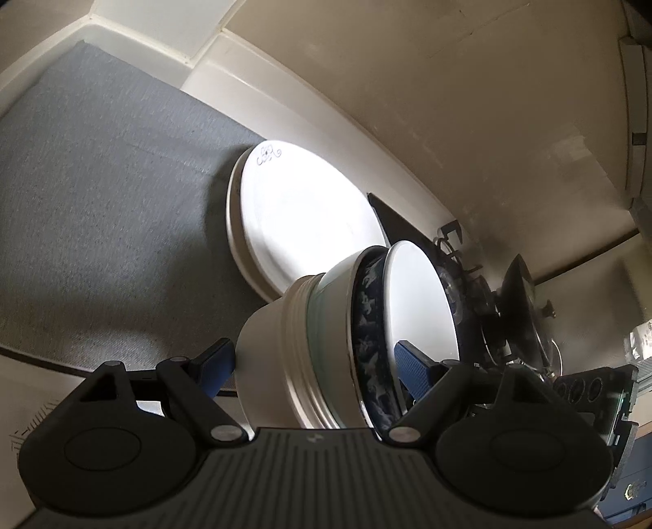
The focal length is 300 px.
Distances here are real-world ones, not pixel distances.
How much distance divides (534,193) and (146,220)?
85.1 cm

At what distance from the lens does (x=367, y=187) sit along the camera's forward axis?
0.549 m

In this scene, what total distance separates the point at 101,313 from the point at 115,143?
0.497ft

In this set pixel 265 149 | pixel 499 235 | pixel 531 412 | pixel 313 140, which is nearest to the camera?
pixel 531 412

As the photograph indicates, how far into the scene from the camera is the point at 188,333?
0.210 meters

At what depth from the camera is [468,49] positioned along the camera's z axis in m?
0.351

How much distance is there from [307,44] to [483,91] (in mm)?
323

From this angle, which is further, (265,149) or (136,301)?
(265,149)

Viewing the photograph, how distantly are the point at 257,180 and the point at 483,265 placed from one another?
0.794 metres

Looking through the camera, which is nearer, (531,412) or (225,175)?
(531,412)

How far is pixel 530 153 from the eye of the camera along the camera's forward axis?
1.756 ft

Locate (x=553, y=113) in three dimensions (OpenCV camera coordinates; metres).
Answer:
(0.489, -0.333, 0.426)

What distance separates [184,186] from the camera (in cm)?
25.2

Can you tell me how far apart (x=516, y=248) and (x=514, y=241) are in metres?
0.052

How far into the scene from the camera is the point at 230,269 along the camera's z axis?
0.850 ft

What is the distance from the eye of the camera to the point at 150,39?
0.675ft

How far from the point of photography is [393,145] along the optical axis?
1.816ft

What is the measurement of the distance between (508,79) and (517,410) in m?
0.583

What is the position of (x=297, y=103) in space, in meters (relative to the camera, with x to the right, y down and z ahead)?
(-0.038, -0.277, 0.443)

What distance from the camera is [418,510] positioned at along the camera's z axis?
3.7cm

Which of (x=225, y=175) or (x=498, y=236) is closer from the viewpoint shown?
(x=225, y=175)

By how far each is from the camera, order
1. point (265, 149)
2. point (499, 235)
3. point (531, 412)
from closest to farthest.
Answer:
1. point (531, 412)
2. point (265, 149)
3. point (499, 235)

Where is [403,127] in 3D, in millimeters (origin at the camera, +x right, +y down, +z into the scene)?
(156, -277, 516)
